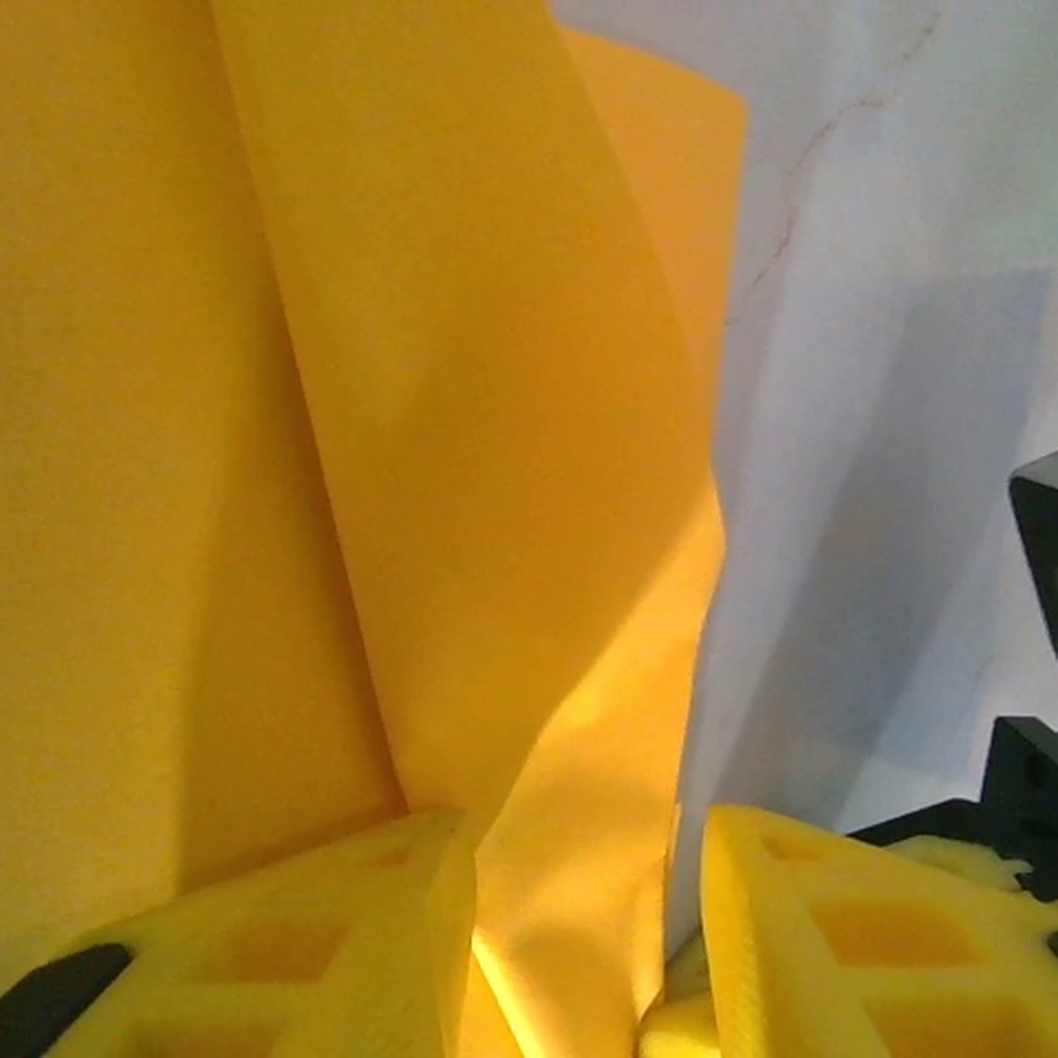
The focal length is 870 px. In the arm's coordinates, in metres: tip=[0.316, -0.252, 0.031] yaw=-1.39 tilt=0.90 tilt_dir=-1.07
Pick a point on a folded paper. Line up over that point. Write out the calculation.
Folded paper: at (415, 419)
Where the gripper would land: (518, 819)
Error right in the image ~ -0.011 m
Error up in the image ~ 0.046 m
Image right, in the arm's axes = (cos(yaw), sin(yaw)) = (cos(-1.39), sin(-1.39)) = (0.180, -0.984)
Image up, in the arm's axes = (-sin(yaw), cos(yaw)) = (0.984, 0.180)
Move = error right * image right + error up * image up = -0.011 * (0.180, -0.984) + 0.046 * (0.984, 0.180) = (0.043, 0.019) m
New position = tip + move = (0.316, -0.252) + (0.043, 0.019) = (0.359, -0.233) m
Length of the move = sqrt(0.043**2 + 0.019**2) = 0.047 m
Lined up before moving (within 0.02 m)? 0.047 >= 0.02, so no
